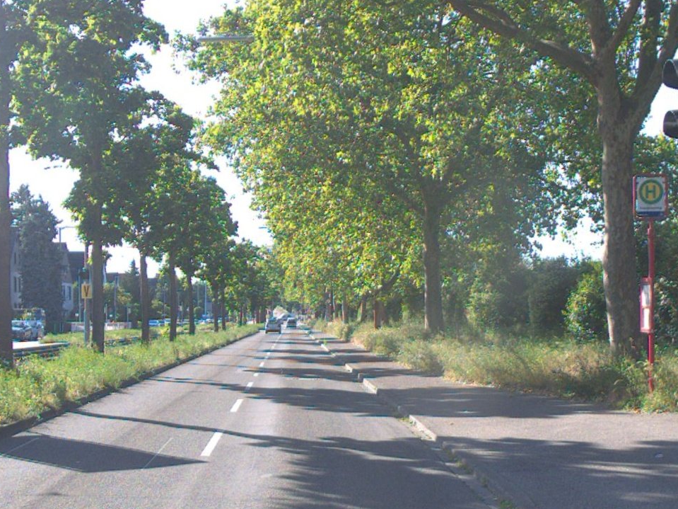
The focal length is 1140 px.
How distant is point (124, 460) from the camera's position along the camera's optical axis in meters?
12.2

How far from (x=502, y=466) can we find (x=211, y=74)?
29.4 m

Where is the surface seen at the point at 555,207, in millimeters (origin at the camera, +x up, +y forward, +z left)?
(1259, 32080, -6034)

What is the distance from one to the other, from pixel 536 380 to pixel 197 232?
103ft

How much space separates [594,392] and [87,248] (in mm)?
15919

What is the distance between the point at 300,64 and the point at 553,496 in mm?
12162

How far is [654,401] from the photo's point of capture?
15971 mm

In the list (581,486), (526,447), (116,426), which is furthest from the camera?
(116,426)

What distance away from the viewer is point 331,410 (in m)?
18.9

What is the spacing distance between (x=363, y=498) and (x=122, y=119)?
24561 millimetres

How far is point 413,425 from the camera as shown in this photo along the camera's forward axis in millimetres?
16356

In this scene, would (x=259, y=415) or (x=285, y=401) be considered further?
(x=285, y=401)

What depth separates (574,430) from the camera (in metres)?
13.9

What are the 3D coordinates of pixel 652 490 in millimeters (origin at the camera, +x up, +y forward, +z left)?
(-1839, 9317, -2573)

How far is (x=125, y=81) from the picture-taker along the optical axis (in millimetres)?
29368

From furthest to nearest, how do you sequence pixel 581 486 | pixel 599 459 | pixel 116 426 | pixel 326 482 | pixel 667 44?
pixel 667 44
pixel 116 426
pixel 599 459
pixel 326 482
pixel 581 486

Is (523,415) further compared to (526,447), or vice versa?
(523,415)

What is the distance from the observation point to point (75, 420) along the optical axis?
17.0 meters

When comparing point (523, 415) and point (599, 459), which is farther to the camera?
point (523, 415)

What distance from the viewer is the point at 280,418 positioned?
17.3 metres

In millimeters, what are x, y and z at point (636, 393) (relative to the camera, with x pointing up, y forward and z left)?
(-2017, 17376, -4526)

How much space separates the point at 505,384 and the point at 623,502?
45.5 feet

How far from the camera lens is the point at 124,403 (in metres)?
20.5
